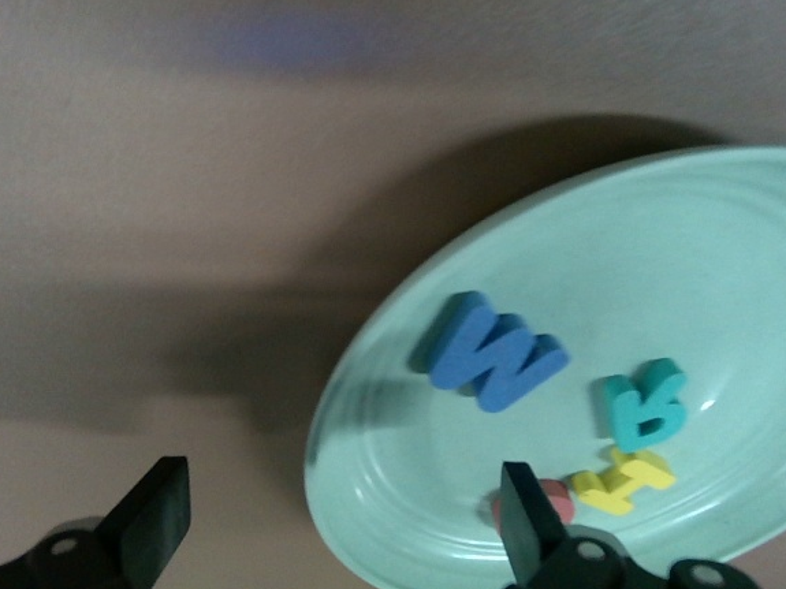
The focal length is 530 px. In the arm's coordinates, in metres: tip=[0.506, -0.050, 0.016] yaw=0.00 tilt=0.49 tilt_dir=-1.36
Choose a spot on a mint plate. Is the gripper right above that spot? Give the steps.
Mint plate: at (701, 227)
Where the gripper would land: (343, 466)
Error right in the image ≈ 0.105 m
Error up in the image ≈ 0.074 m
Image right, in the arm's axes = (cos(yaw), sin(yaw)) = (cos(0.00), sin(0.00)) = (1.000, 0.000)
Image up, in the arm's axes = (-sin(yaw), cos(yaw)) = (0.000, 1.000)
Move = error right × image right + error up × image up = 0.105 × (1.000, 0.000) + 0.074 × (0.000, 1.000) = (0.105, 0.074) m
Goal = tip + move = (0.506, -0.050) + (0.105, 0.074) = (0.611, 0.024) m
Distance to move = √(0.105² + 0.074²) = 0.128 m
Lined up (within 0.02 m)? 0.128 ≥ 0.02, so no
